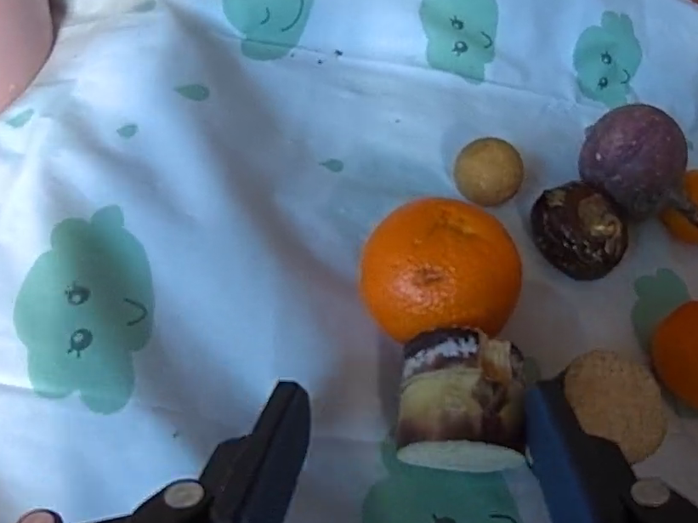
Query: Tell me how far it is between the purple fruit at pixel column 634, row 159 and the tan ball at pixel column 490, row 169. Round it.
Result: 6 cm
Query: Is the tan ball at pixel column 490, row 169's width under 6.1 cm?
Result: yes
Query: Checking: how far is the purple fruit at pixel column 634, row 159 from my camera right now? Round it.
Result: 19 cm
